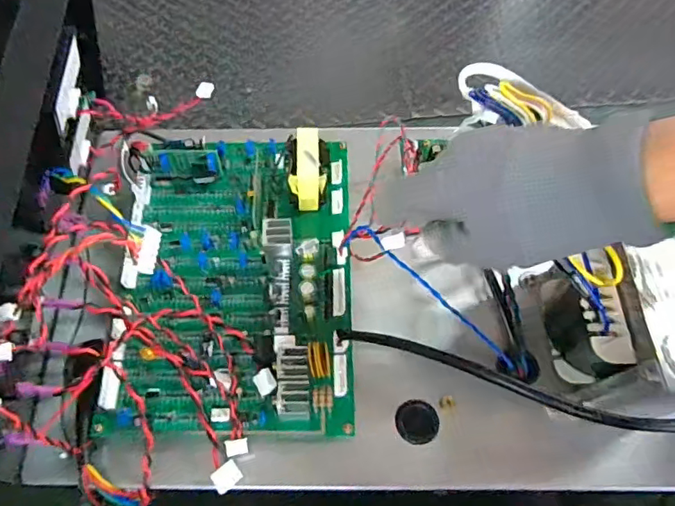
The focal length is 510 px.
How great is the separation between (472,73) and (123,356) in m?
0.352

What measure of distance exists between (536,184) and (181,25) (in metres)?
1.078

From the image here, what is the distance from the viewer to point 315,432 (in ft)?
1.121

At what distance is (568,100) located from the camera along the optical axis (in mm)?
1062

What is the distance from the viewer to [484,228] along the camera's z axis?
0.267m

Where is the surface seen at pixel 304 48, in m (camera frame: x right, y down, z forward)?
(-0.072, -0.434, 1.089)

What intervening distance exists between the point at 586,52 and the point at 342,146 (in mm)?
938

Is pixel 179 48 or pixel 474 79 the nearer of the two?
pixel 474 79

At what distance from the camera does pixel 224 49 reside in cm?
107.9

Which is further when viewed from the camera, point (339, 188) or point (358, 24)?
point (358, 24)

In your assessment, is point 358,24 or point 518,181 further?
point 358,24

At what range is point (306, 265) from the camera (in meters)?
0.371

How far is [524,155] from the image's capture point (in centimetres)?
24.7

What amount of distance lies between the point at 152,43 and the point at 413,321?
3.172 ft

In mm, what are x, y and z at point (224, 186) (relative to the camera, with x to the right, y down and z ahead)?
(-94, -56, 422)

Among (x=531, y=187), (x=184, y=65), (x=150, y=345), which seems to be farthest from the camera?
(x=184, y=65)

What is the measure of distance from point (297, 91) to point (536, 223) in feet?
2.835

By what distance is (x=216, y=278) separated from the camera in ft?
1.267

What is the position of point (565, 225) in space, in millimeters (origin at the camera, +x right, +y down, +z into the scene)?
(105, -13, 242)

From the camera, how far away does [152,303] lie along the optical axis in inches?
14.79

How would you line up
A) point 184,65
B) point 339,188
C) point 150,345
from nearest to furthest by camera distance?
point 150,345 < point 339,188 < point 184,65

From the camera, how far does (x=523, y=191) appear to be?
0.818 feet

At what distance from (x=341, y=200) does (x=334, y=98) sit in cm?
67.3
